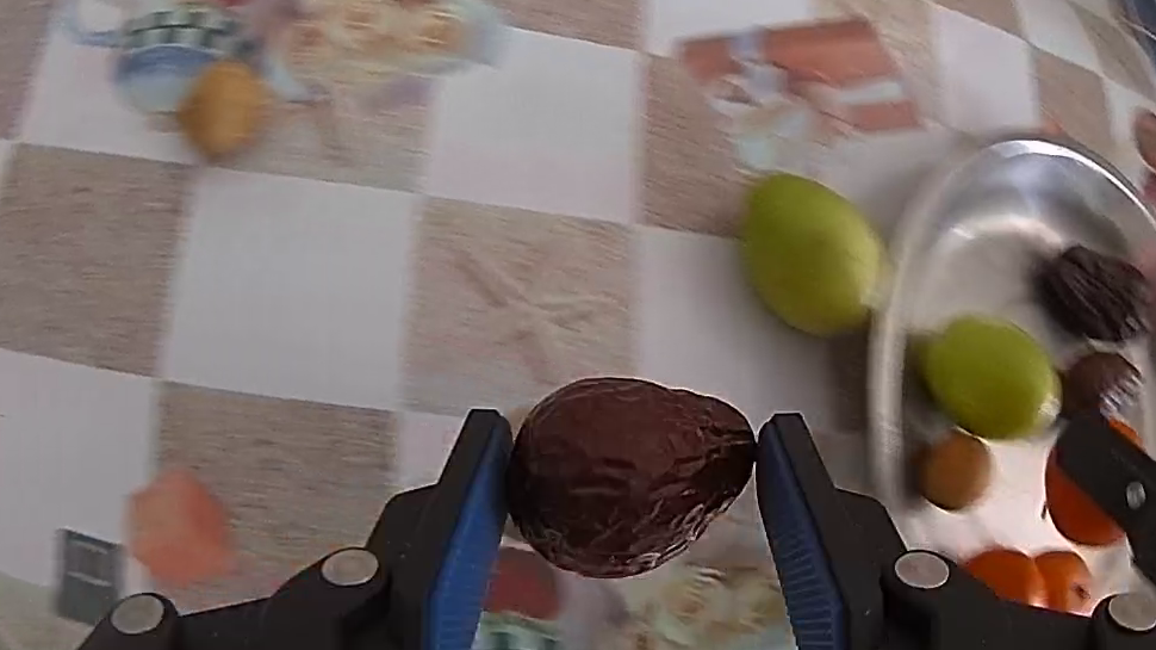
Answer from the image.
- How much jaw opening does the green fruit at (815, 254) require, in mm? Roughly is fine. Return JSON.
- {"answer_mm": 45}
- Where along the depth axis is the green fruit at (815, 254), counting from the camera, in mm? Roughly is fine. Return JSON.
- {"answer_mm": 202}
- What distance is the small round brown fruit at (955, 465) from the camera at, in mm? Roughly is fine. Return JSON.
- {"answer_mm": 212}
